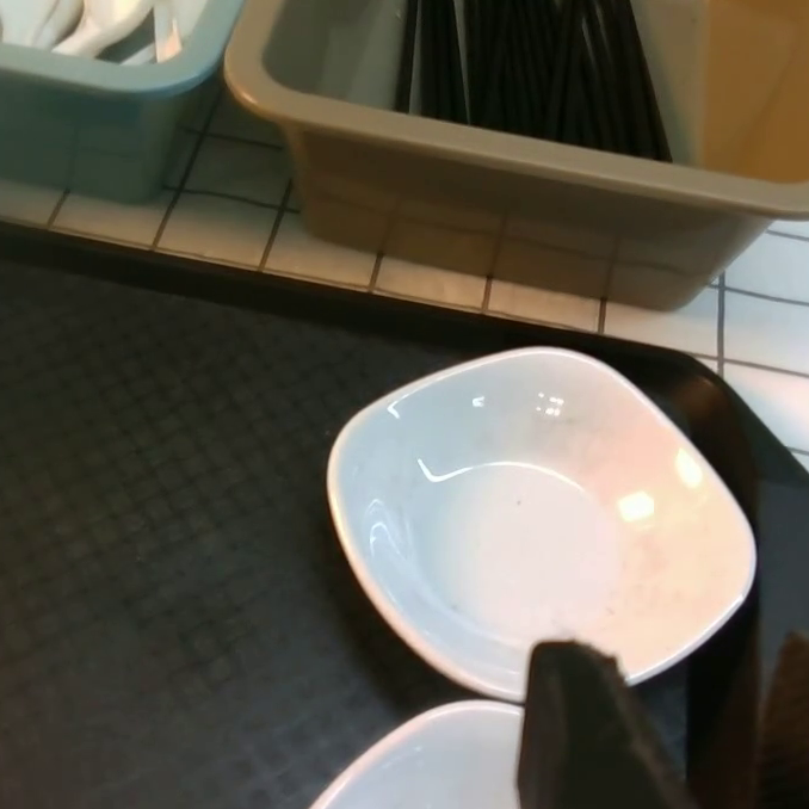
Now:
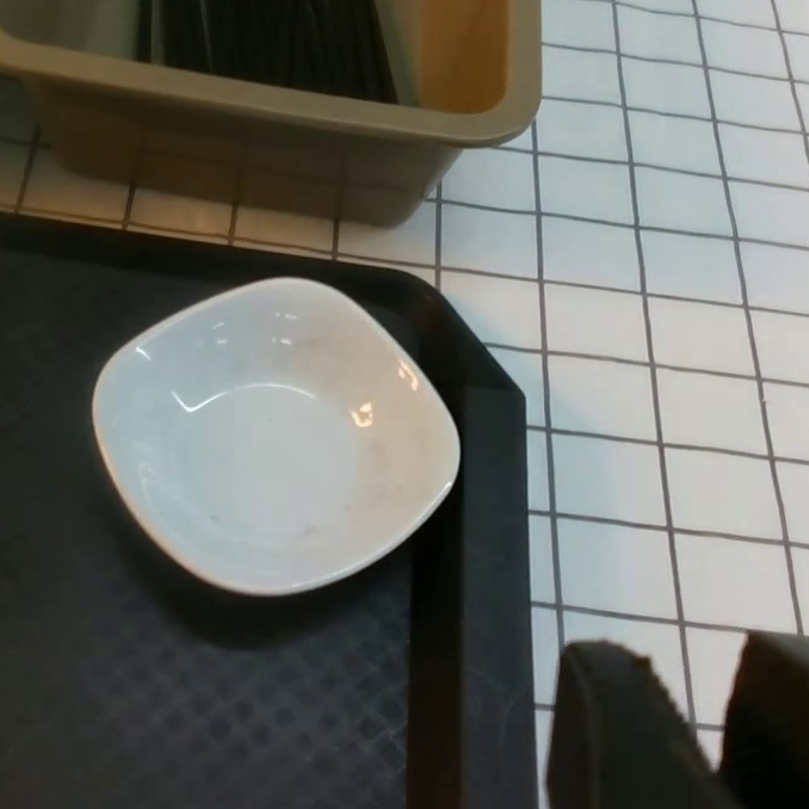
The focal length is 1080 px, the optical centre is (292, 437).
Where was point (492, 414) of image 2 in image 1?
[793, 519]
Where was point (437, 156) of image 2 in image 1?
[736, 232]
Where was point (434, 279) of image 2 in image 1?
[718, 370]
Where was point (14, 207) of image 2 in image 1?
[258, 266]
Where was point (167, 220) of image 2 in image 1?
[415, 288]
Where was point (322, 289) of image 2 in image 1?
[590, 363]
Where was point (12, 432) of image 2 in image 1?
[238, 497]
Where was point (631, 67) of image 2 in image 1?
out of view
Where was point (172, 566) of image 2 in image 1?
[408, 655]
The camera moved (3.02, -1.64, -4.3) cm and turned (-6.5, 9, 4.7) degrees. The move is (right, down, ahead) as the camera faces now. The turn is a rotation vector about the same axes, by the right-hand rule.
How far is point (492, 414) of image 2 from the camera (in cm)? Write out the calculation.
In image 1: (793, 519)
Lens distortion: small
Without the rotation = (793, 519) rotated by (6.5, -9, -4.7) degrees = (599, 363)
Shift in x = 599 - 492 = 107 px
Pixels from centre = 599 - 292 = 307 px
Depth = (focal length * move right - pixels from centre * move ahead) / shift = (1080 * 3.02 - 307 * (-4.3)) / 107 = (3261.6 - (-1320.1)) / 107 = 4581.7 / 107 = 42.8 cm
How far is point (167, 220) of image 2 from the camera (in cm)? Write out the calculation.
In image 1: (415, 288)
Lens distortion: small
Without the rotation = (415, 288) rotated by (6.5, -9, -4.7) degrees = (228, 159)
Shift in x = 228 - 167 = 61 px
Pixels from centre = 228 - 292 = -64 px
Depth = (focal length * move right - pixels from centre * move ahead) / shift = (1080 * 3.02 - (-64) * (-4.3)) / 61 = (3261.6 - 275.2) / 61 = 2986.4 / 61 = 49.0 cm
